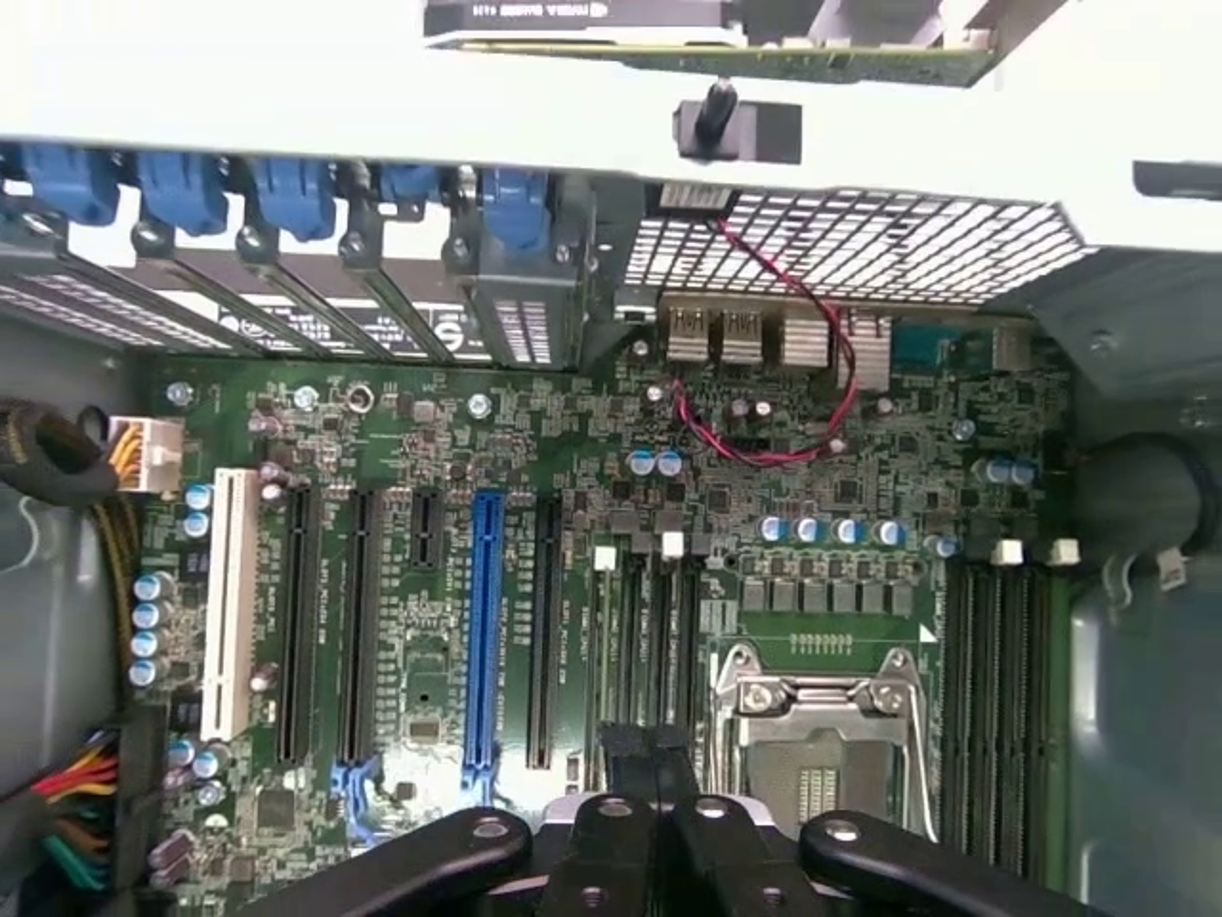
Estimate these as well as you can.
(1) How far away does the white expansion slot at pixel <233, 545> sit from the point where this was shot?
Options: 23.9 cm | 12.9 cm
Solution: 23.9 cm
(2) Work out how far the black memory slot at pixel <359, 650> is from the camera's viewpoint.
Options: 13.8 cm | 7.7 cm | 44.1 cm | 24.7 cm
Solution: 24.7 cm
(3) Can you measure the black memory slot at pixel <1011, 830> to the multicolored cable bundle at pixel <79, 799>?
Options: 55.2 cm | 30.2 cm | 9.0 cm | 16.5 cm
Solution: 30.2 cm
